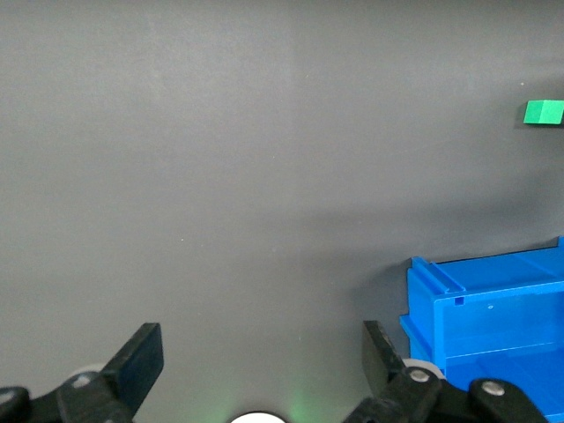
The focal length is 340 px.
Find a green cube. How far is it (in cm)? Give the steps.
Position in the image: (542, 112)
Endpoints: (543, 100), (543, 124)
Size in the image = 124 - 100 = 24 px
True size ≈ 3.8 cm
Distance = focal length × true size / size in the image = 340 × 3.8 / 24 = 53.8 cm
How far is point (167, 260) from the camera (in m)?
0.600
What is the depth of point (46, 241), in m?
0.584
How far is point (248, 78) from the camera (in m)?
0.529
